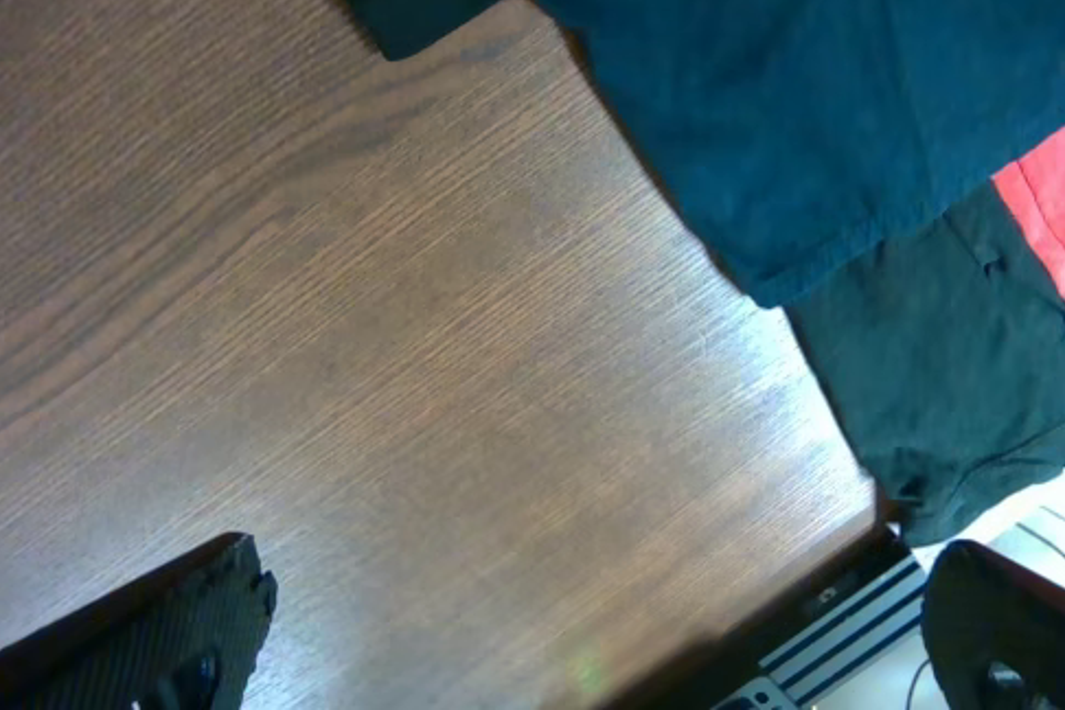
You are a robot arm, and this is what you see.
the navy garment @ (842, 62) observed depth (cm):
26
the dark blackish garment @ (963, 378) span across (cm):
12
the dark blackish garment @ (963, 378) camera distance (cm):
34
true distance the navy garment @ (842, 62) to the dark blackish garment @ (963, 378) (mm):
172
